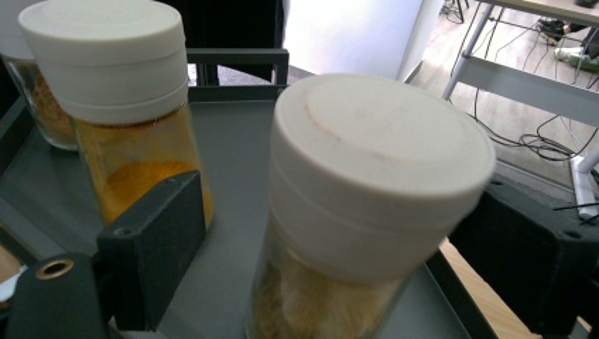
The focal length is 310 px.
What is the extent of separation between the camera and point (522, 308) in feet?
0.23

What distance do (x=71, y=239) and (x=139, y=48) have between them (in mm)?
148

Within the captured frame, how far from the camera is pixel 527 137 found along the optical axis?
1739 mm

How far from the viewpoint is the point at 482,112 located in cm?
191.9

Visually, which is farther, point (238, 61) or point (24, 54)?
point (238, 61)

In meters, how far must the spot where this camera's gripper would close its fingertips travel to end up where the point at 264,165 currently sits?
0.17

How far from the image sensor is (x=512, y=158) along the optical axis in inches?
61.97

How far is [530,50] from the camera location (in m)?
2.63

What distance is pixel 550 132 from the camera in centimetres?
179.4

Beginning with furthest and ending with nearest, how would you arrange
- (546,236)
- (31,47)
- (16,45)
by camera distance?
(16,45) > (31,47) > (546,236)

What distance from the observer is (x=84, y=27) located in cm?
11.1

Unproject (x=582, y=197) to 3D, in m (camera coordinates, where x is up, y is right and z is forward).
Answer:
(-0.124, 1.265, 1.360)

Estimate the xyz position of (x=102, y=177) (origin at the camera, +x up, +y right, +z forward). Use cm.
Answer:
(-0.4, -9.6, 14.8)

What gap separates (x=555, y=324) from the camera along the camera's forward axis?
6.8 centimetres

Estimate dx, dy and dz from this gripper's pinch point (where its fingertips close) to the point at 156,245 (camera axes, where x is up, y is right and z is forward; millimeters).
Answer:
(-11, -41, -43)

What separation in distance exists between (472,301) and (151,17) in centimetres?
22.1

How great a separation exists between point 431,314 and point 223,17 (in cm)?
138.4

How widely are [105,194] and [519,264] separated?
17.3 cm

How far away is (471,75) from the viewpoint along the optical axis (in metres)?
1.59

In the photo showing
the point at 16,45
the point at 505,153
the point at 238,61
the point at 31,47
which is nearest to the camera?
the point at 31,47

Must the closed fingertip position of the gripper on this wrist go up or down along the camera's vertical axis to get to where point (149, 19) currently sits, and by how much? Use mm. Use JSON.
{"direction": "up", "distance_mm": 66}

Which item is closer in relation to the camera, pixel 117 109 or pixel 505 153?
pixel 117 109

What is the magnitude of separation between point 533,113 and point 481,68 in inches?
29.28

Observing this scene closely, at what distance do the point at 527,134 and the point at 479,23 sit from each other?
2.400 feet

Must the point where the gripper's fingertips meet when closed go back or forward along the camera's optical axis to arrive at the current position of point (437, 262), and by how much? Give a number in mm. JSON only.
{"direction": "forward", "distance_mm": 88}

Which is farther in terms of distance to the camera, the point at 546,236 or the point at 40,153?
the point at 40,153

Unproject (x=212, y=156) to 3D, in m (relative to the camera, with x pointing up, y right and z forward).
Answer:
(0.012, -0.077, 0.274)
